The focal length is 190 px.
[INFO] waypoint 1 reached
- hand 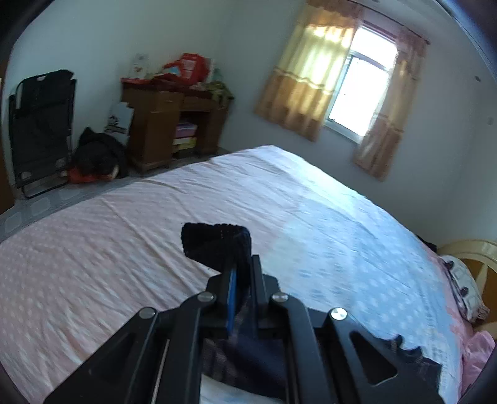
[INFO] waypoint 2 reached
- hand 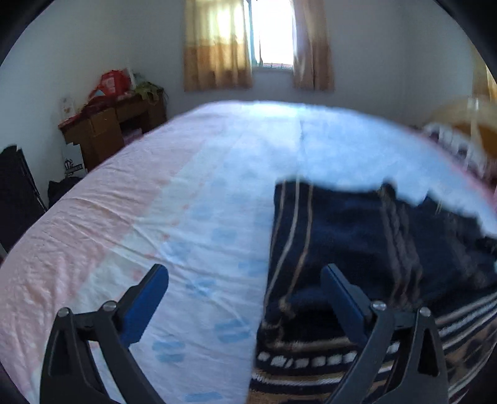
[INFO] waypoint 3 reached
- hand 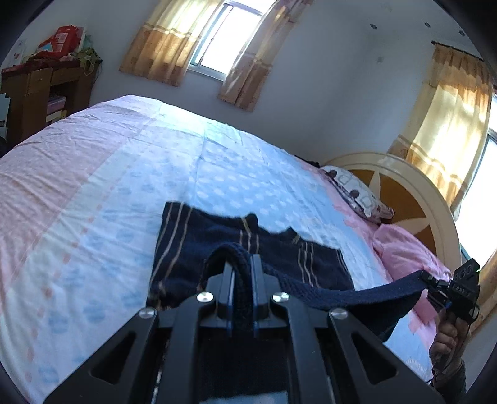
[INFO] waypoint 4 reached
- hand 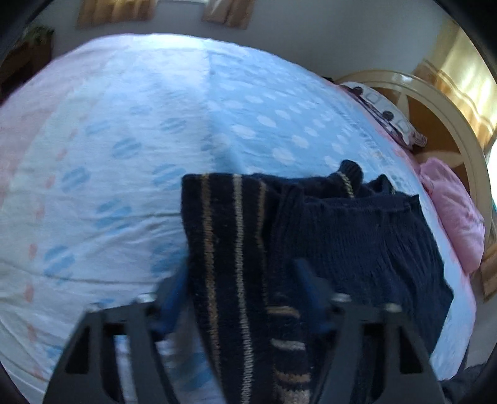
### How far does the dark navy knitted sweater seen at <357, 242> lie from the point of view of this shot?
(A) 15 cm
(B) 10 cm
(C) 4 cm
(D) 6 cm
A

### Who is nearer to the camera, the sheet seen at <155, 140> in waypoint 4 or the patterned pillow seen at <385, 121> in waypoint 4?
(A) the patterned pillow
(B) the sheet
B

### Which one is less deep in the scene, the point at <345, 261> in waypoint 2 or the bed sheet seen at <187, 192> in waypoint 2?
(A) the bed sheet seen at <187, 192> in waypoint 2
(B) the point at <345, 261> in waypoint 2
B

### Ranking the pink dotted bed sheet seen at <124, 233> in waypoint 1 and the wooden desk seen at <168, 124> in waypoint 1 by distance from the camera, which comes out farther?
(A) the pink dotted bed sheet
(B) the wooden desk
B

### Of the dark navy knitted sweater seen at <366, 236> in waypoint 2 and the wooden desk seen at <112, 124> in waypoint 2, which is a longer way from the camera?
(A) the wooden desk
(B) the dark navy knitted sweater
A

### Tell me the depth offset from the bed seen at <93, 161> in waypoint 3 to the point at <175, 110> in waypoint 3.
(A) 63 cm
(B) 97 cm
A

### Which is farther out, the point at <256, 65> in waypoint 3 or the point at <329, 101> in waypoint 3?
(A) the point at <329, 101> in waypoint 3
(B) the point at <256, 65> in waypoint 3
A

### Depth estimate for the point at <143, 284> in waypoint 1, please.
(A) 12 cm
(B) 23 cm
B

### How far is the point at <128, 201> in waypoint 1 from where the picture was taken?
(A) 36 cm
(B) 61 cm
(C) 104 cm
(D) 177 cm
A

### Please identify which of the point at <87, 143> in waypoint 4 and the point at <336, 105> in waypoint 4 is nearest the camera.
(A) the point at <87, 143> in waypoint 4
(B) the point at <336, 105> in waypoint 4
A

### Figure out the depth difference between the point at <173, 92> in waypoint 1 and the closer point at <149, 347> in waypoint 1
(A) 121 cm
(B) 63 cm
A

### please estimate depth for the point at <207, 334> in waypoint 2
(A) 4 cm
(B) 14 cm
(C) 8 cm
B

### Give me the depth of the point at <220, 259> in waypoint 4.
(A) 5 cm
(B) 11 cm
B

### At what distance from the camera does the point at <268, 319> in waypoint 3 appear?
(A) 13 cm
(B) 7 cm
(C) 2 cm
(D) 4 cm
B

